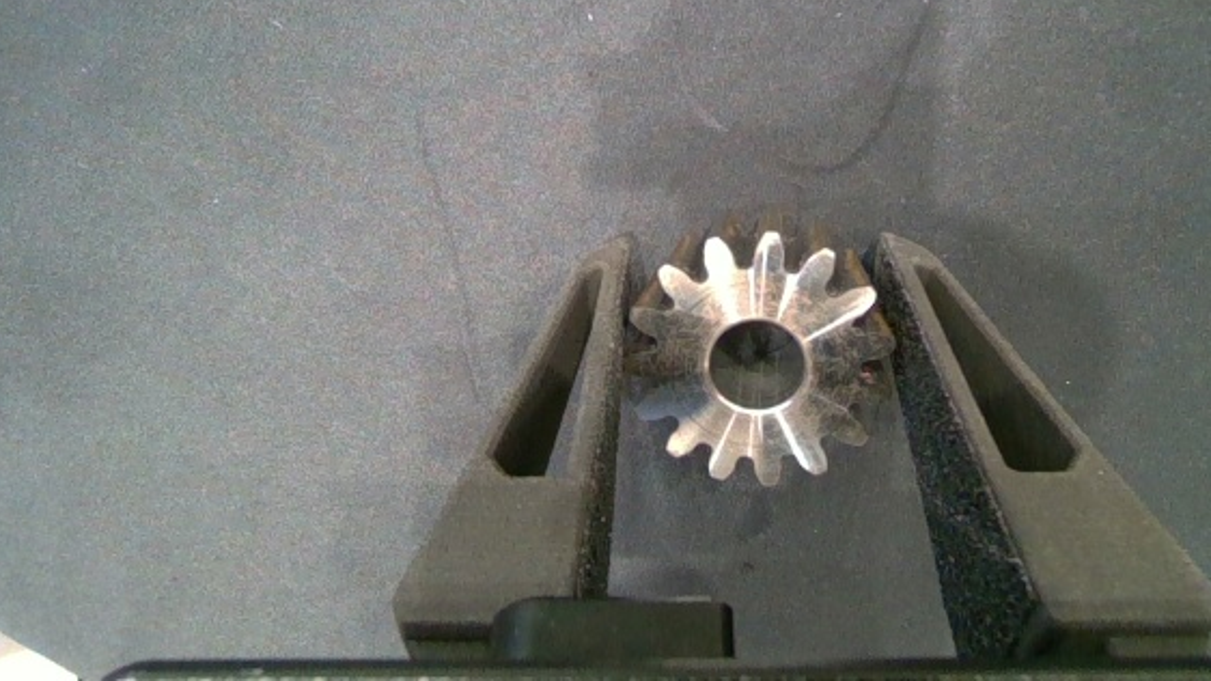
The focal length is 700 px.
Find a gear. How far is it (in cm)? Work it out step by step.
Position in the image: (750, 367)
Edges: (749, 458), (768, 233)
Size in pixels = sqrt((768 - 749)**2 + (458 - 233)**2) = 226 px
Real size ~ 3.6 cm
Distance from the camera = focal length * real size / size in pixels = 700 * 3.6 / 226 = 11.2 cm
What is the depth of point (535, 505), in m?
0.071
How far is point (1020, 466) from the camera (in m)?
0.086
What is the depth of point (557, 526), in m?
0.069
